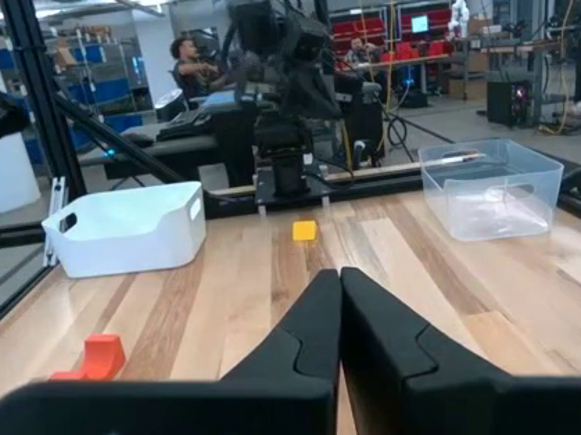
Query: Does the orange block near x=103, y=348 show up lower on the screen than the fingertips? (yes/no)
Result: yes
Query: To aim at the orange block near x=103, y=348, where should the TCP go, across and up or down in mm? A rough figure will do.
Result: left: 182 mm; down: 195 mm
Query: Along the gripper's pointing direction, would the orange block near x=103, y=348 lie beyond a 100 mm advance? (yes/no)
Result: yes
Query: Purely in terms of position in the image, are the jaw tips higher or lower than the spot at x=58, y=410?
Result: higher
